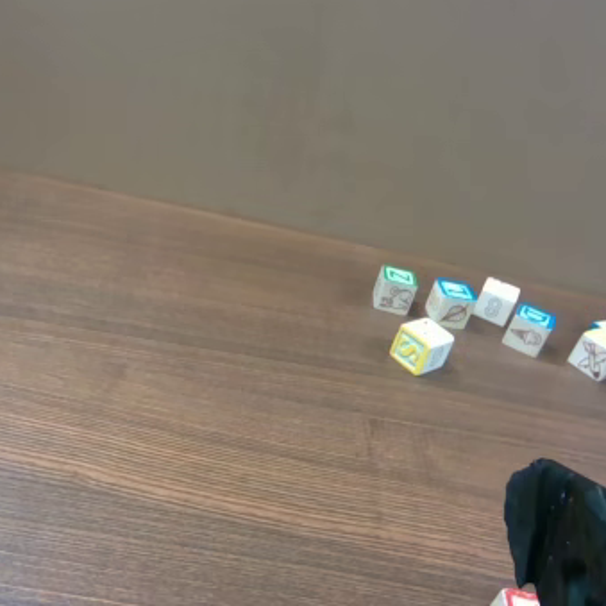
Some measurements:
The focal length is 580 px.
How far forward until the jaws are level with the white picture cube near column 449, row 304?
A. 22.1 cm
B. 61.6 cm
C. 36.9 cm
C.
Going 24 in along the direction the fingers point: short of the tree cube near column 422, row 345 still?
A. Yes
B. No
B.
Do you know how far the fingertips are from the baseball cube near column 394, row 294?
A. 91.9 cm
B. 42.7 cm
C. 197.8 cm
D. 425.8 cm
B.
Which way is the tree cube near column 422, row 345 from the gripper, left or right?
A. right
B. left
A.
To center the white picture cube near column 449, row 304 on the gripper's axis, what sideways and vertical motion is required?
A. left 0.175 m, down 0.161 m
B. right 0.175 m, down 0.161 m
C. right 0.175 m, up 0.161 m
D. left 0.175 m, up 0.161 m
B.
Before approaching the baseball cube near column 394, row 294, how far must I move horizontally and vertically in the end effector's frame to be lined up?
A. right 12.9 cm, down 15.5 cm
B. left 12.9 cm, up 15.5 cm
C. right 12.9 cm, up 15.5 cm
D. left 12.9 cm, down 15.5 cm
A.
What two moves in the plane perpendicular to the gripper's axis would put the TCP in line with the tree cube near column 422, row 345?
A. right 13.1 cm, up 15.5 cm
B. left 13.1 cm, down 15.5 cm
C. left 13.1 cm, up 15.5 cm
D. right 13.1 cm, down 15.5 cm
D.
